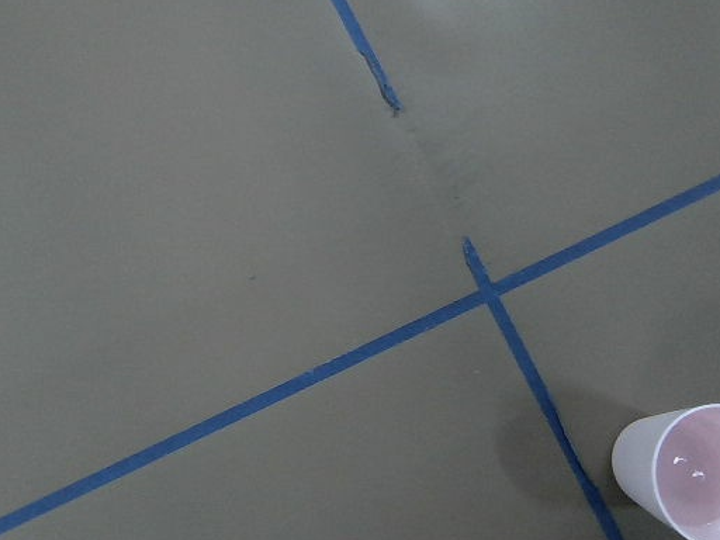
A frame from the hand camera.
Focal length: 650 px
(1) What depth does the camera see pixel (x=574, y=180) at in mm?
Solution: approx. 469 millimeters
(2) How far away from the viewer does pixel (x=307, y=276) sit in mm?
Solution: approx. 452 millimeters
(3) If I'm looking through this camera, how far away is pixel (x=686, y=394) in mm?
Solution: approx. 444 millimeters
